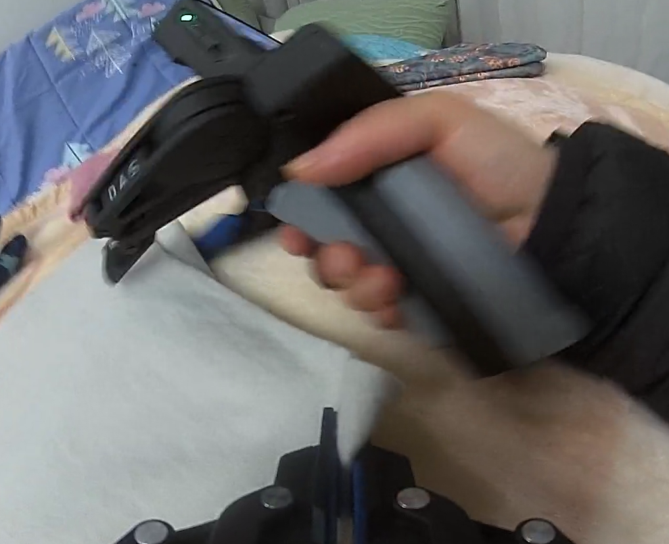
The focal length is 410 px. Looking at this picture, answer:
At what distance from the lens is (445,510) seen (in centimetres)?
6.9

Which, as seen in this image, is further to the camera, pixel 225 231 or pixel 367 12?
pixel 367 12

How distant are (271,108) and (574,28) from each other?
36.72 inches

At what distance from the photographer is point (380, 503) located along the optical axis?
7.6cm

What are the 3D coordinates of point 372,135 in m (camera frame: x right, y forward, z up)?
(0.011, 0.116, 0.042)

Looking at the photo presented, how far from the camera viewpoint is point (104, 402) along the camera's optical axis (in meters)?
0.167

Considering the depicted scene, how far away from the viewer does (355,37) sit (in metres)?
0.808

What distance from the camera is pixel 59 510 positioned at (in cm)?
13.0

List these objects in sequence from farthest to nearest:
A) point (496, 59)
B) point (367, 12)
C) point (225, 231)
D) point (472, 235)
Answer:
point (367, 12) > point (496, 59) > point (225, 231) > point (472, 235)

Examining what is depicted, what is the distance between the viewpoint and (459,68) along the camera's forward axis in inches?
14.66

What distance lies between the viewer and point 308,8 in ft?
3.200

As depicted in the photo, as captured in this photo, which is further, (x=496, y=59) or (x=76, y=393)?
(x=496, y=59)

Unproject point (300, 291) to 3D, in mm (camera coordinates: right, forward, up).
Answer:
(-17, 205, -10)

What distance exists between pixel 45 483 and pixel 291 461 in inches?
6.08

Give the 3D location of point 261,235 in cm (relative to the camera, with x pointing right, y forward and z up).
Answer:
(-4.6, 24.6, 2.3)

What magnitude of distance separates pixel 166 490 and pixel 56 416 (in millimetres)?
95

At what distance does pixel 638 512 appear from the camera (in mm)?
97

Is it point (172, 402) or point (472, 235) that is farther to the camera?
point (172, 402)

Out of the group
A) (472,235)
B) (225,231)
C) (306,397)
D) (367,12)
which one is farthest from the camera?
(367,12)

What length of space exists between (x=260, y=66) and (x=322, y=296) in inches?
4.57

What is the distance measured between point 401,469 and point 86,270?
0.820 feet

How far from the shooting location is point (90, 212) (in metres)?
0.143

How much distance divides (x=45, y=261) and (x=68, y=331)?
171mm
